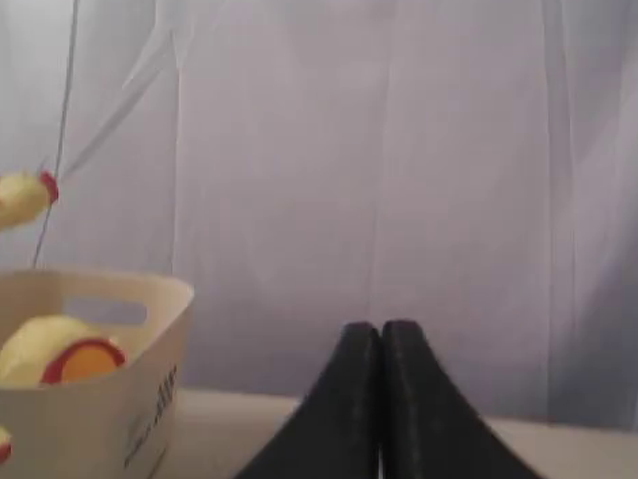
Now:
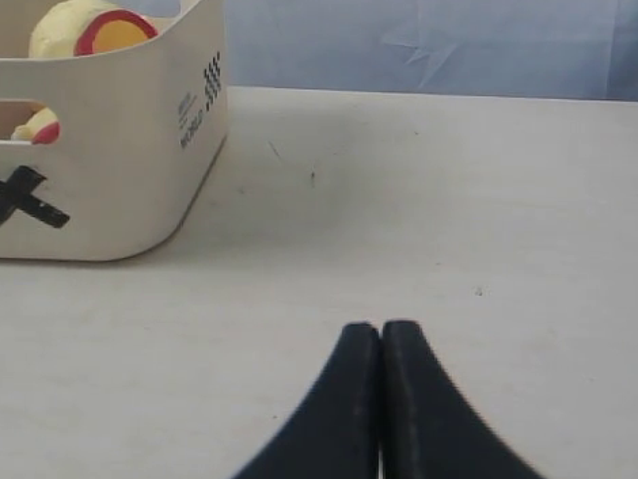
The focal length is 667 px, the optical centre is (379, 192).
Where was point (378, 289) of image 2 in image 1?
out of view
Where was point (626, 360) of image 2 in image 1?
out of view
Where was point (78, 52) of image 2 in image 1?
[45, 378]
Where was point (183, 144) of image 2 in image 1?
[126, 463]
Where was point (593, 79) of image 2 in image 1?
[532, 400]
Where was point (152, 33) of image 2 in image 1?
[120, 359]
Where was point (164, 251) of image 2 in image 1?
out of view
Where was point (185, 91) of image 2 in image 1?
[137, 412]
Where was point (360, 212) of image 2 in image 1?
out of view
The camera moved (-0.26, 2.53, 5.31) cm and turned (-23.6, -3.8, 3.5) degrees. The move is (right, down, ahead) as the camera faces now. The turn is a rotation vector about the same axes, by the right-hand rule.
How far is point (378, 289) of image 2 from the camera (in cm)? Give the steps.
In image 1: out of view, so can't triangulate
Depth by eye ≈ 41.4 cm
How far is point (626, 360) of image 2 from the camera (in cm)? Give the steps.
In image 1: out of view, so can't triangulate
Depth by eye ≈ 36.7 cm
